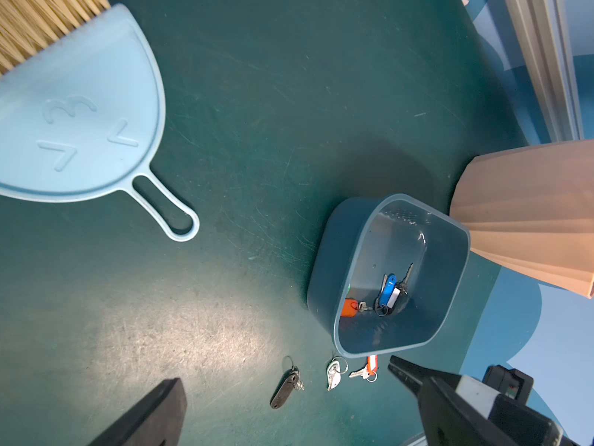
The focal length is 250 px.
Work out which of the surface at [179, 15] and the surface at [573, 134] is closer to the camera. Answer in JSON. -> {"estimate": "surface at [179, 15]"}
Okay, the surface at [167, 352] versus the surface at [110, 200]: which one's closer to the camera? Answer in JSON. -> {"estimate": "surface at [110, 200]"}
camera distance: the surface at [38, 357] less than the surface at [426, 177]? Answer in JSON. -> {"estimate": true}
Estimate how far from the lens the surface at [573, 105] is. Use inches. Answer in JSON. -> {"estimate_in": 14}
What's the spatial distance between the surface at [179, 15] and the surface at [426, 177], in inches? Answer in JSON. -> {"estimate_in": 13}
